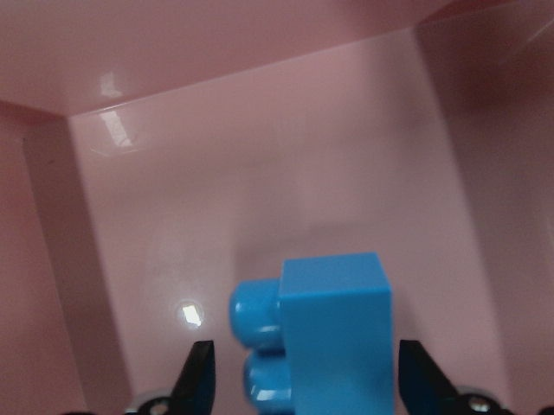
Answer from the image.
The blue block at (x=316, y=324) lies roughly 0.024 metres from the fingertips.
